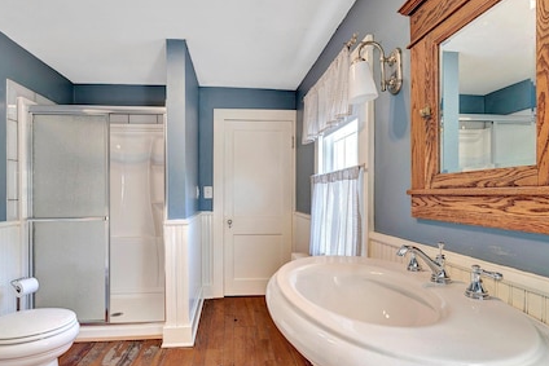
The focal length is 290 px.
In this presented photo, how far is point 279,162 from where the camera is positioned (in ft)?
10.3

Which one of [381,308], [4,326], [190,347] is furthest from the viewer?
[190,347]

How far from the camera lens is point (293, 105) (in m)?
3.21

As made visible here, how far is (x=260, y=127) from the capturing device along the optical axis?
312 centimetres

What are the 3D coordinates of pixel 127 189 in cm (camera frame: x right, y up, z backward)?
(-133, -7, -248)

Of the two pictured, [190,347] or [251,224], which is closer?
[190,347]

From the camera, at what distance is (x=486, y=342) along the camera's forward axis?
0.51 meters

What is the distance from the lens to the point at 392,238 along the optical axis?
4.13 feet

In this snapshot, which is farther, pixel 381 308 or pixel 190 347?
pixel 190 347

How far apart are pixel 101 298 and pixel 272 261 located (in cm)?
164

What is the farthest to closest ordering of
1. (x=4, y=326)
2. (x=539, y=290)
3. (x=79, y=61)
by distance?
(x=79, y=61)
(x=4, y=326)
(x=539, y=290)

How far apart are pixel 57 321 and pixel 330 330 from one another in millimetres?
1676

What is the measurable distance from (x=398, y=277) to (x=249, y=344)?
1.52 m

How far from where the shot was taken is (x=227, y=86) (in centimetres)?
306

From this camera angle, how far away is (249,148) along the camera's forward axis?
310cm

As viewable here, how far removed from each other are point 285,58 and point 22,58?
2.07m

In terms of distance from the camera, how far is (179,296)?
203cm

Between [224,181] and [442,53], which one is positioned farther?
[224,181]

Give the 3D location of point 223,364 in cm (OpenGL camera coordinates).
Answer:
(-34, -117, -176)

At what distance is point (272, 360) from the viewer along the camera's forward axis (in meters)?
1.82

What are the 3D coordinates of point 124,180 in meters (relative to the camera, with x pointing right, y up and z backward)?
(-1.34, 0.01, -2.46)

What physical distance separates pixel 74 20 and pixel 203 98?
52.9 inches

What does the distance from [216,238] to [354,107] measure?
1988 mm
